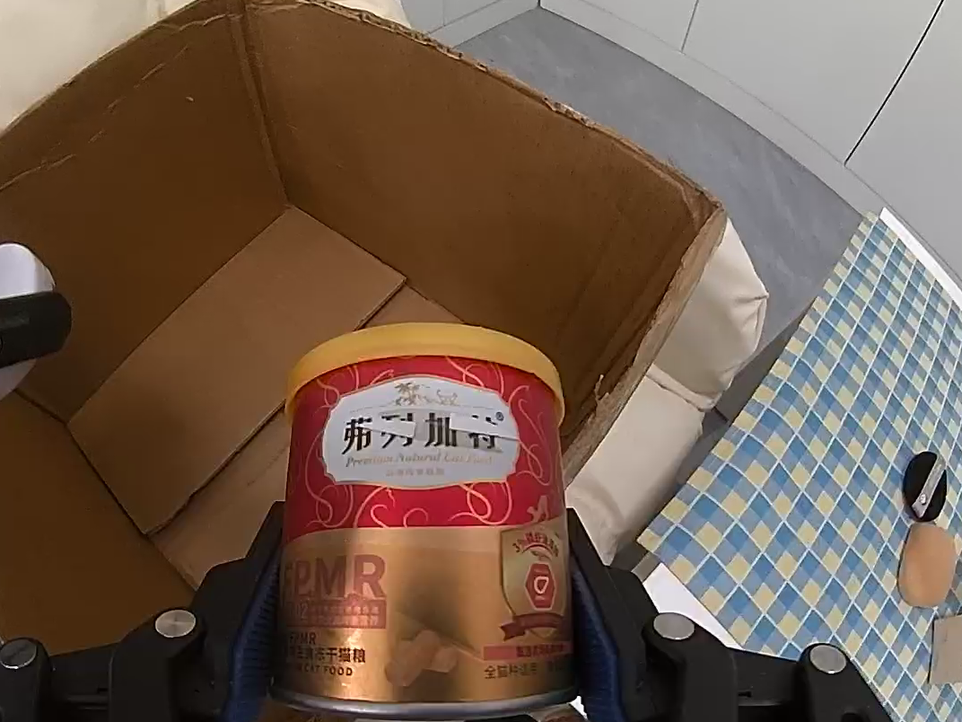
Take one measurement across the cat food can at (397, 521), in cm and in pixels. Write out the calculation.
Actual size ~ 4.8 cm
Edges: (283, 521), (567, 521)
Apparent size = 567 - 283 = 284 px
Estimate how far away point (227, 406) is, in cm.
36.9
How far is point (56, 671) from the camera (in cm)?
6.5
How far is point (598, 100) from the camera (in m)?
1.064
